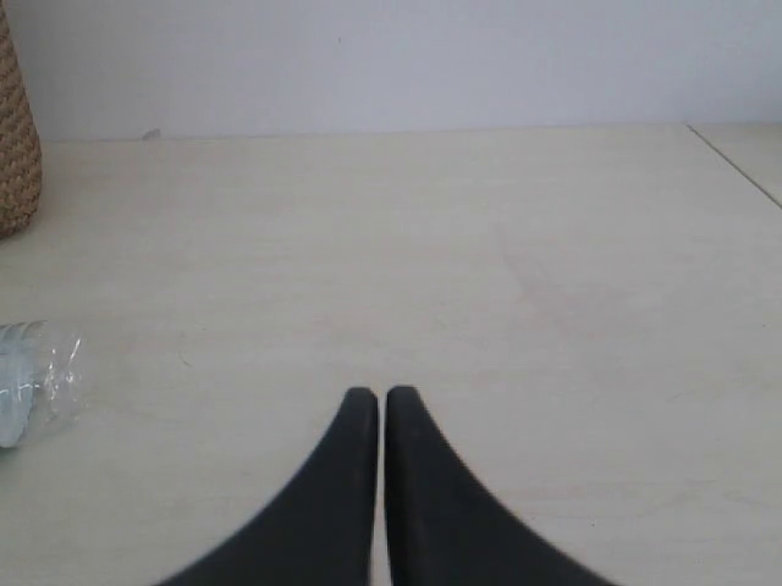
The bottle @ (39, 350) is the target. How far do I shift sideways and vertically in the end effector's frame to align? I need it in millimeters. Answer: 217 mm to the left and 111 mm down.
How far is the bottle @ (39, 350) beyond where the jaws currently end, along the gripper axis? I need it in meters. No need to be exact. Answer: ~0.24 m.
